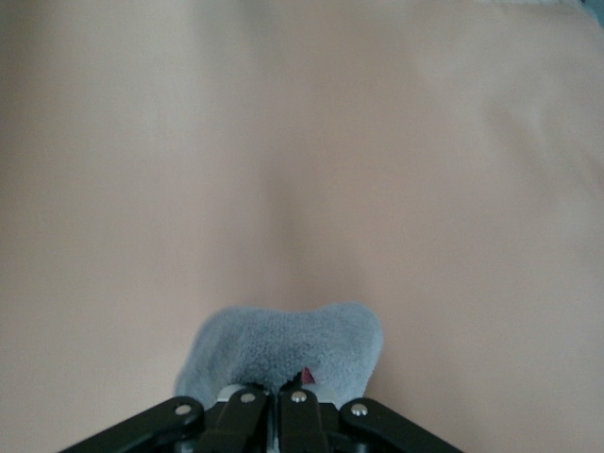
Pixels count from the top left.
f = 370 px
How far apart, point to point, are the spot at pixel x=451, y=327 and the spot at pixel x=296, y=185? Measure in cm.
approx 24.1 cm
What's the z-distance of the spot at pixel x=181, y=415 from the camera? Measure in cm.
Close to 10.6 cm.
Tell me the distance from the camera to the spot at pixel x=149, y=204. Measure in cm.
The camera is 43.0 cm from the spot at pixel x=149, y=204.
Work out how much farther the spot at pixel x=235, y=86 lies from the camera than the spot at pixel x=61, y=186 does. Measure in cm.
Around 8.8 cm, I think.
